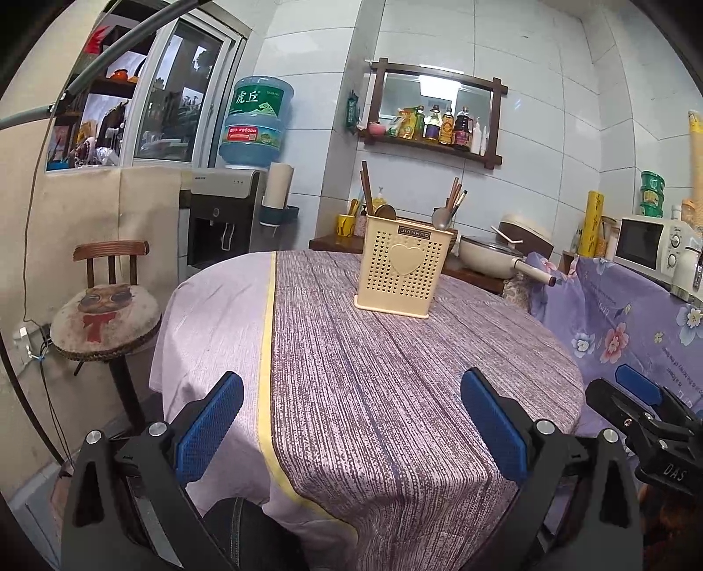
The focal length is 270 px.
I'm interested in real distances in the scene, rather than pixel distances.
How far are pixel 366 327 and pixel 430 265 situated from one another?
0.15 meters

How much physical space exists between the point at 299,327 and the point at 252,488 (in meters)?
0.21

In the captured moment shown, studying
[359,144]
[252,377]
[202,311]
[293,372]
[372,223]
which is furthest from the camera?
[359,144]

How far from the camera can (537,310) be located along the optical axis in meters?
0.82

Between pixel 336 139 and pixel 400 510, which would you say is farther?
pixel 336 139

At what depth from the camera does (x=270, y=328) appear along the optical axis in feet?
1.09

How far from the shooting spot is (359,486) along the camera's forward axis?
0.511 feet

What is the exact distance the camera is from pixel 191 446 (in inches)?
2.43

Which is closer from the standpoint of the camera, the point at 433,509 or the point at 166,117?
the point at 433,509

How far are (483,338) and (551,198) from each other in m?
1.28

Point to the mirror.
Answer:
[437, 99]

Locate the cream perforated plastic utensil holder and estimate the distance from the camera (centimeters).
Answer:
(402, 268), 42.6 centimeters

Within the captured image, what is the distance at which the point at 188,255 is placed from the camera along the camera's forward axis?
38.61 inches

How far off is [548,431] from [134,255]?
2.830 feet

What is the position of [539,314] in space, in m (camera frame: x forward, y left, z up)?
(0.806, -0.680, -0.072)

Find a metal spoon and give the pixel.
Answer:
[440, 218]

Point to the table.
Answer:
(374, 395)

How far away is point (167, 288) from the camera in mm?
916

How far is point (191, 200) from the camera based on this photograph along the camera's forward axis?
0.89 m

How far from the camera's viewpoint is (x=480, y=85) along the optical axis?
101.2 cm

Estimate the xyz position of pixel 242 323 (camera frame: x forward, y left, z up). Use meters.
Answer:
(0.329, 0.143, -0.038)
